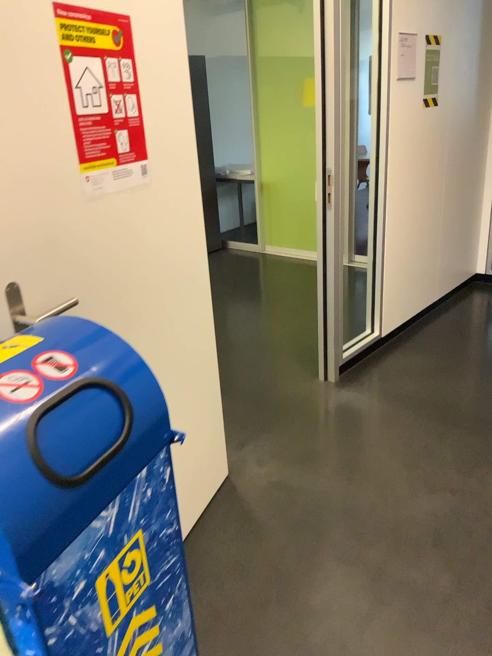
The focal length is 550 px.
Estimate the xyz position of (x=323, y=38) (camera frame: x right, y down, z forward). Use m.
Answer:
(0.34, -1.22, 2.37)

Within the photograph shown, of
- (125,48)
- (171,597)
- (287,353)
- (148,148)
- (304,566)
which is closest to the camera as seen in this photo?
(171,597)

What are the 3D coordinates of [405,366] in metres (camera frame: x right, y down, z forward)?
(0.90, 0.26, 3.09)

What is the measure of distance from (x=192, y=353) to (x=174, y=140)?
2.31 feet

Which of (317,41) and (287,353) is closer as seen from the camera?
(317,41)

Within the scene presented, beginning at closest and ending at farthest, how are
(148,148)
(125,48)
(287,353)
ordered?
1. (125,48)
2. (148,148)
3. (287,353)

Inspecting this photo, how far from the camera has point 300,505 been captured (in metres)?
2.08

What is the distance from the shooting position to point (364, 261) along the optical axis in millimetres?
3146

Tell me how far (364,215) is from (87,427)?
2.53 metres

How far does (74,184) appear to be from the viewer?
128 cm

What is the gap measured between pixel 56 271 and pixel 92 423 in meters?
0.50

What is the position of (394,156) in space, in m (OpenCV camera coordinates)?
(0.82, -0.90, 3.01)

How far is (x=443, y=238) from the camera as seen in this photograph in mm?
3713

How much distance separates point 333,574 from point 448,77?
9.79 ft

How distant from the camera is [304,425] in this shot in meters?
2.60

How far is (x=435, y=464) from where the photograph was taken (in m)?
2.26

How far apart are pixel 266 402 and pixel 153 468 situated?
72.3 inches

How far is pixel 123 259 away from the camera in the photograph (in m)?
1.48

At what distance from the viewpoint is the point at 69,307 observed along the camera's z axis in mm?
1291

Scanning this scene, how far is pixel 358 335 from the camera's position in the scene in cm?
326

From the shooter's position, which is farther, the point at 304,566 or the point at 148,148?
the point at 304,566

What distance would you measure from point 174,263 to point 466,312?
263cm

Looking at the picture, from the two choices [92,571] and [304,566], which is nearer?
[92,571]
